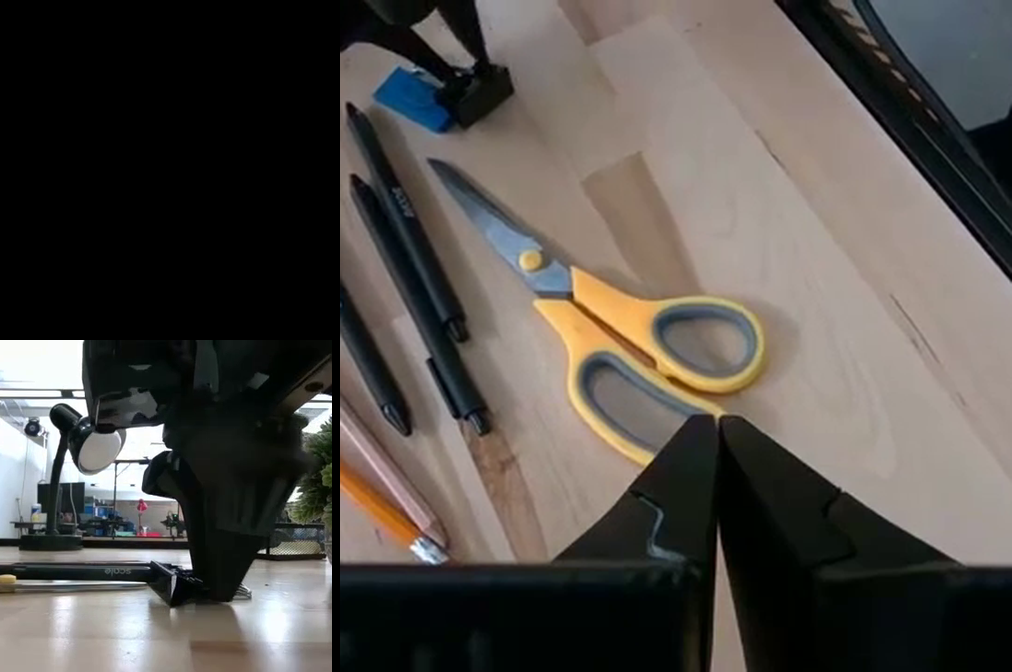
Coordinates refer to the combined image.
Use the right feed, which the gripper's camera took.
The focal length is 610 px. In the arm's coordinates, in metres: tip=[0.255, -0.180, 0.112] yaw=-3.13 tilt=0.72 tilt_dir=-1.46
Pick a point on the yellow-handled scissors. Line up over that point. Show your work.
Yellow-handled scissors: pixel (632, 342)
Going straight down, the gripper lands at: (730, 512)
Offset right in the image ≈ -0.037 m
Offset up in the image ≈ 0.066 m
Image right, in the arm's axes = (cos(yaw), sin(yaw)) = (cos(-3.13), sin(-3.13)) = (-1.000, -0.012)
Image up, in the arm's axes = (-sin(yaw), cos(yaw)) = (0.012, -1.000)
Move = offset right * image right + offset up * image up = -0.037 * (-1.000, -0.012) + 0.066 * (0.012, -1.000) = (0.038, -0.066) m
Goal = tip + move = (0.255, -0.180) + (0.038, -0.066) = (0.293, -0.246) m
Length of the move = sqrt(0.038^2 + (-0.066)^2) = 0.076 m
Already lined up (within 0.02 m)? 0.076 >= 0.02, so no
